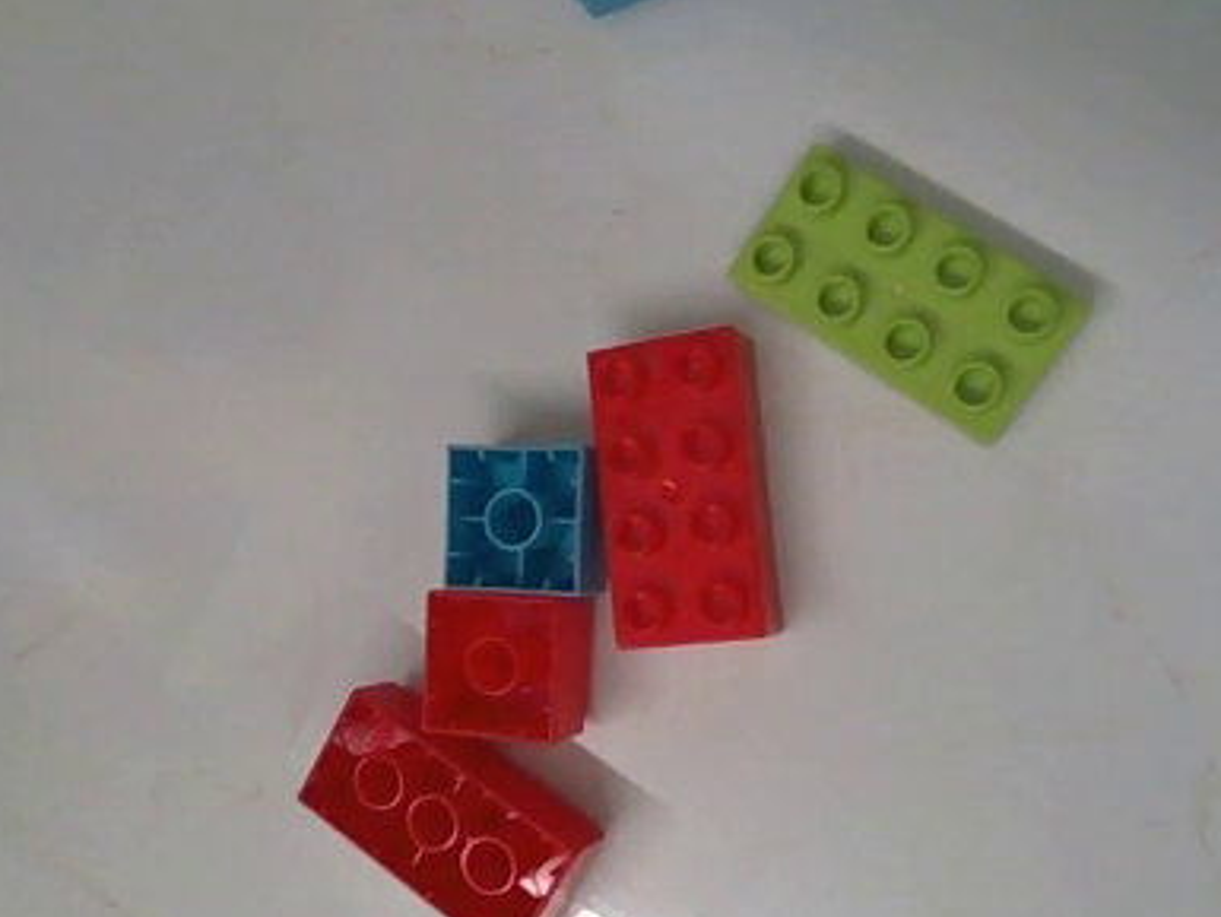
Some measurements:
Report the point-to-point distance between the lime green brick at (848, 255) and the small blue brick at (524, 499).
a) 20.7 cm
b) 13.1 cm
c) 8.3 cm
c
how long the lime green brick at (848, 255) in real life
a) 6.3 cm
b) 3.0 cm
a
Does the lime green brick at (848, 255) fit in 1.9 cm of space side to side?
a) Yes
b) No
b
